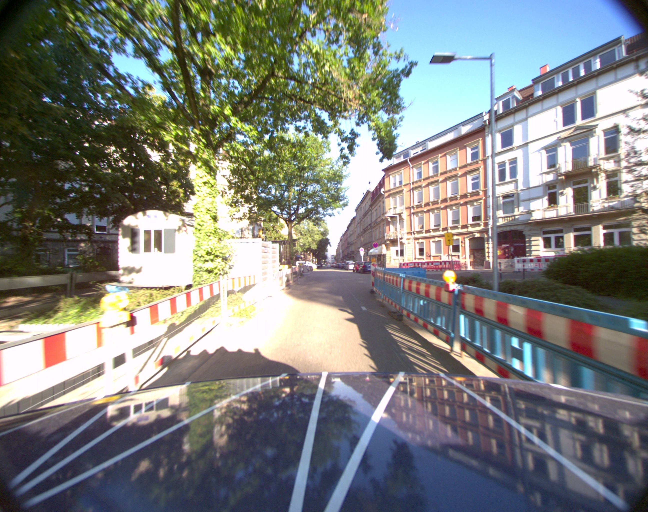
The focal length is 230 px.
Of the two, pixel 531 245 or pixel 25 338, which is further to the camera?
pixel 531 245

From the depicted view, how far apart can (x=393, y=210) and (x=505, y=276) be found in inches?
805

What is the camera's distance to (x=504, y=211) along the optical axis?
75.7ft

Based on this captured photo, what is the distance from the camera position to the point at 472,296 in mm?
7755

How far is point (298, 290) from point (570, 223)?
23.3m

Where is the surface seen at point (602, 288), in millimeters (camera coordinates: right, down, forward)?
(8966, 964, 7360)

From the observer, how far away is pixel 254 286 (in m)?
7.34

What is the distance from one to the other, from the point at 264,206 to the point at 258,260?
927 centimetres

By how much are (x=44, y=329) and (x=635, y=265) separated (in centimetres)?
1533

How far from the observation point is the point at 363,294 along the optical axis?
10.2 meters

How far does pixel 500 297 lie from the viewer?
6225 millimetres

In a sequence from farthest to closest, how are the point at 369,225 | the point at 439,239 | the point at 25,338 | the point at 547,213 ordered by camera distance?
the point at 369,225 → the point at 439,239 → the point at 547,213 → the point at 25,338

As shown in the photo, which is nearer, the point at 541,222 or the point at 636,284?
the point at 636,284

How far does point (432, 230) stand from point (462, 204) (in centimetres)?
436

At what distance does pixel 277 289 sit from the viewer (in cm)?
1026

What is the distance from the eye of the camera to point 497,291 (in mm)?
6361

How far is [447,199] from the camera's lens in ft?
89.0

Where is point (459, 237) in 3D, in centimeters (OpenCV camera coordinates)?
(1535, -246, 2607)

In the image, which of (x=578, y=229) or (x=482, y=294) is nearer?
(x=482, y=294)

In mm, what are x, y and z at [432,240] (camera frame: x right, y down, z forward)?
(13490, -2238, 28717)

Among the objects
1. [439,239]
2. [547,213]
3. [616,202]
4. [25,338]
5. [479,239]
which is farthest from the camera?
[439,239]

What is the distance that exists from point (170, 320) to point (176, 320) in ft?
0.51

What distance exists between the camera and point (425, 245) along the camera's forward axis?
29.4 meters
